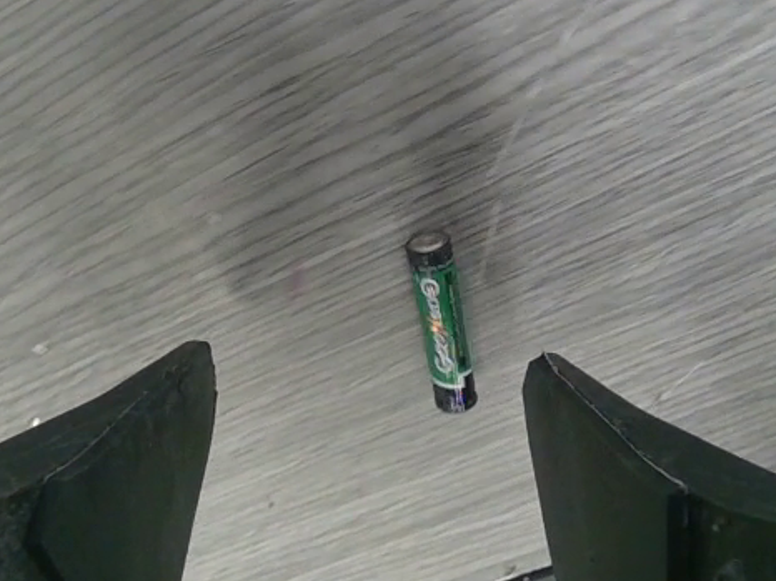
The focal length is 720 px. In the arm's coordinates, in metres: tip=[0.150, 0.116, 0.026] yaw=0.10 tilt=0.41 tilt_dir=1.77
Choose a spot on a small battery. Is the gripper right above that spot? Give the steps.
Small battery: at (430, 247)
Spot straight below the gripper: (374, 323)
Offset right in the picture ≈ 0.012 m
Offset up in the picture ≈ 0.021 m
Picture right, in the arm's axes = (cos(yaw), sin(yaw)) = (cos(0.10), sin(0.10)) = (0.995, 0.100)
Picture up, in the arm's axes = (-sin(yaw), cos(yaw)) = (-0.100, 0.995)
Move = offset right * picture right + offset up * picture up = 0.012 * (0.995, 0.100) + 0.021 * (-0.100, 0.995) = (0.010, 0.022) m
Goal = tip + move = (0.150, 0.116) + (0.010, 0.022) = (0.160, 0.138) m
Length of the move = sqrt(0.010^2 + 0.022^2) = 0.024 m
Lined up (within 0.02 m)? 0.024 >= 0.02, so no
